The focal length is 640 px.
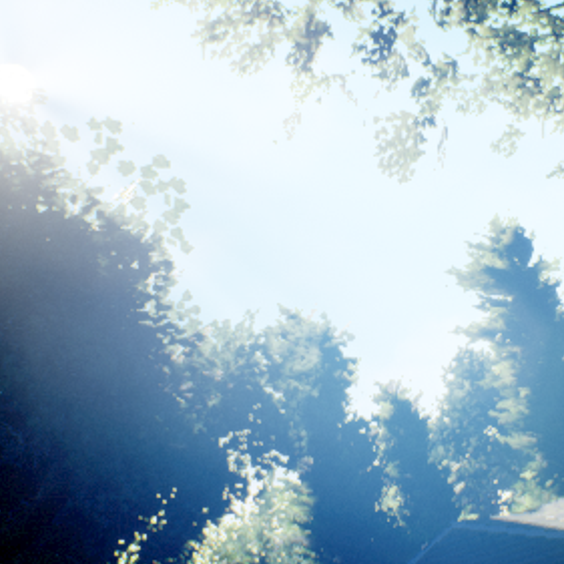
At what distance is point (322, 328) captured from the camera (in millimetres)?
31987

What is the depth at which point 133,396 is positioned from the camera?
24.4m

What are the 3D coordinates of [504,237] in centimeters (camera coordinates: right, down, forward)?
(1480, -286, 4050)

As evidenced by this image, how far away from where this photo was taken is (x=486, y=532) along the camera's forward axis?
21935mm

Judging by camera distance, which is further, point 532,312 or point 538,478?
point 532,312

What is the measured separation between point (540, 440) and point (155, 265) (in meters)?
24.5

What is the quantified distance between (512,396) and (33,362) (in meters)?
27.6

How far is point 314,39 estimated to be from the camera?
1064 cm

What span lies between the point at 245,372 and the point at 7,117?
15985 millimetres

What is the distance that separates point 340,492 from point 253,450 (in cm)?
471

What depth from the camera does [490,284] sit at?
4111 cm

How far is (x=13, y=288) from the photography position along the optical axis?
26725 mm

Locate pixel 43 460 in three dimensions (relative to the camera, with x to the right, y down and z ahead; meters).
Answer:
(-10.90, 8.47, 32.40)

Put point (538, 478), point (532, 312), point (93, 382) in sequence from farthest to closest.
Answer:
point (532, 312) > point (538, 478) > point (93, 382)

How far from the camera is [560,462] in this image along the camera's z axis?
3671cm

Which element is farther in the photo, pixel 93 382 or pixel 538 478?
pixel 538 478

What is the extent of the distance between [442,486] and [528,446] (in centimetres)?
623

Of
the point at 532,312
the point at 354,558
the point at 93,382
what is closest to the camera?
the point at 93,382

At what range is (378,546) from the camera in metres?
30.4

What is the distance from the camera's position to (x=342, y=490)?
32.1 m

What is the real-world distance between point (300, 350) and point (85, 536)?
40.6 feet

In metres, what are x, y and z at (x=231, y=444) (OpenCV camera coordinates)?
(-2.18, 7.92, 31.83)

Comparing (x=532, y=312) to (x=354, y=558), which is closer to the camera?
(x=354, y=558)
